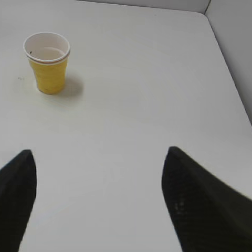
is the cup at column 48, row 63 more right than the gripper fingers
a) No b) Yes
a
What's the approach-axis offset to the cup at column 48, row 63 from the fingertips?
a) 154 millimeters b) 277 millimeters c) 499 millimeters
b
